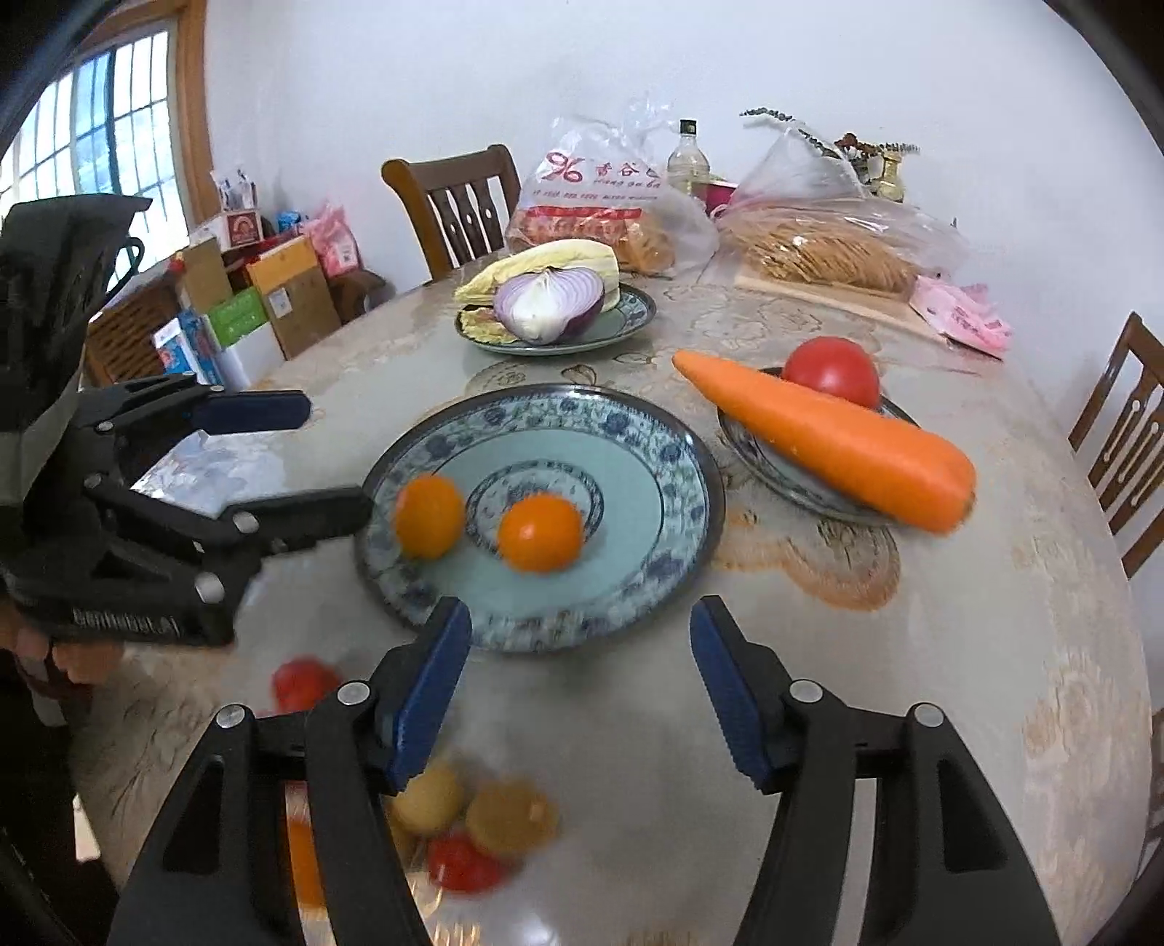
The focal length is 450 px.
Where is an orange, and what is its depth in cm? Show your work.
Location: (539, 533)
Opposite edges: (497, 532), (583, 532)
Apparent size = 583 - 497 = 86 px
True size ≈ 3.4 cm
Depth = focal length * true size / apparent size = 450 * 3.4 / 86 = 17.8 cm
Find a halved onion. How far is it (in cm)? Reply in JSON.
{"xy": [551, 303], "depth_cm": 31.3}
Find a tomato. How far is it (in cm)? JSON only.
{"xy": [834, 366], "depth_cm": 22.1}
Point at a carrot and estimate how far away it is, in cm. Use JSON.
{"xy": [891, 464], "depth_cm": 16.3}
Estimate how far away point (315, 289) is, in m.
1.405
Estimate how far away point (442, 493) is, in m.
0.186
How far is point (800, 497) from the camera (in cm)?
20.4
